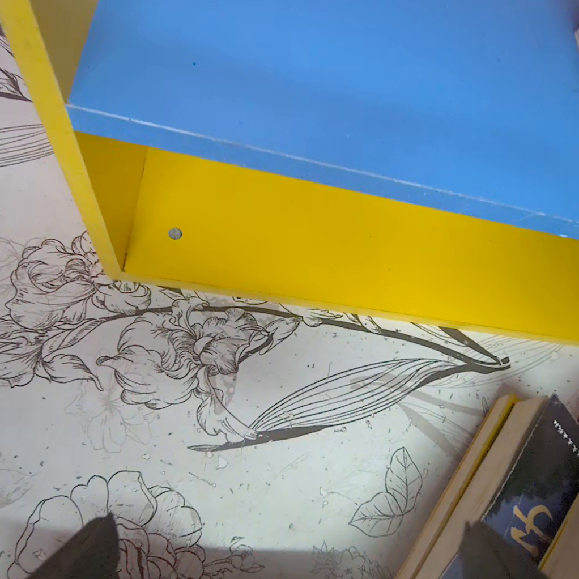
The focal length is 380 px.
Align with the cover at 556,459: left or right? right
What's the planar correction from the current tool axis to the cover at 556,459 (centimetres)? right by 19 and down by 11
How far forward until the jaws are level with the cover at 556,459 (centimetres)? 13
